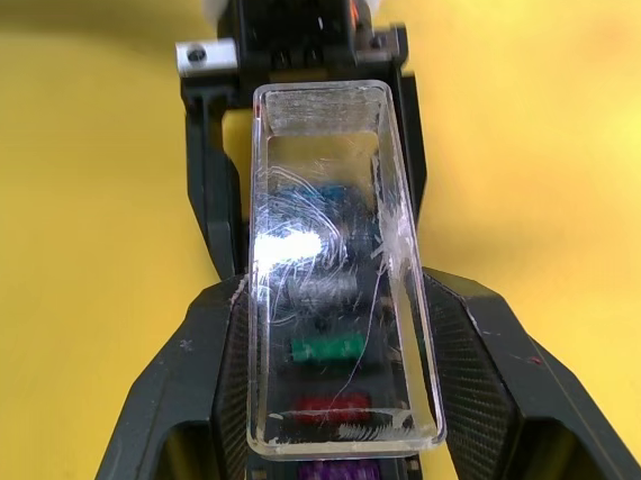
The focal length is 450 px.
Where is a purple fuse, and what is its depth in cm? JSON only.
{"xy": [332, 473], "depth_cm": 11.6}
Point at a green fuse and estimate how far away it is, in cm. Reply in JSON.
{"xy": [346, 346], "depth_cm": 9.9}
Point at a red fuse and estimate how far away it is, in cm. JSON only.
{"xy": [346, 408], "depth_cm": 9.1}
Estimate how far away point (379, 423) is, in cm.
8.7
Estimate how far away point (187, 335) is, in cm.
7.2
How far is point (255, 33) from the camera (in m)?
0.14
